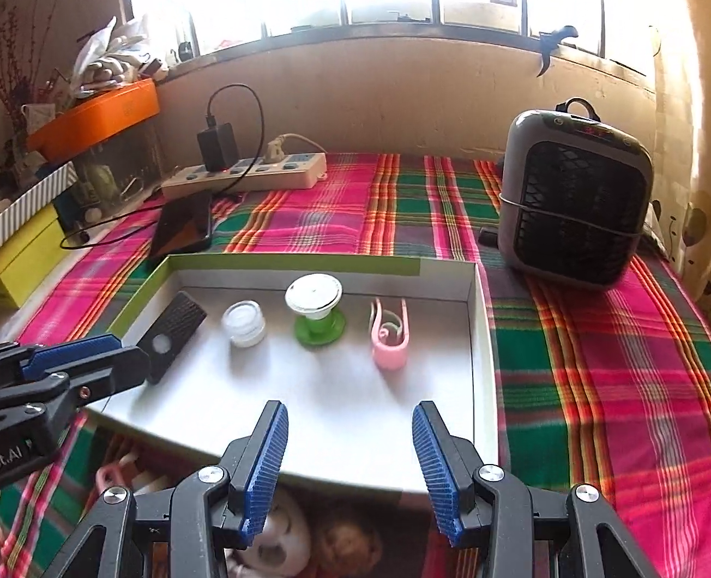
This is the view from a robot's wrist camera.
### Depth of the point at (327, 181) from the viewer?
The camera is 42.4 centimetres from the point at (327, 181).

### Farther one, the point at (144, 374) or the point at (528, 335)?
The point at (528, 335), I'd say.

### Which has more distance from the camera: the point at (219, 312) or the point at (499, 182)?
The point at (499, 182).

### Give the depth of the point at (103, 472) relative to the camera.
Roughly 12.3 centimetres from the viewpoint.

### What's the 3D distance the point at (144, 374) to the point at (319, 349)?
It comes to 10.8 centimetres.

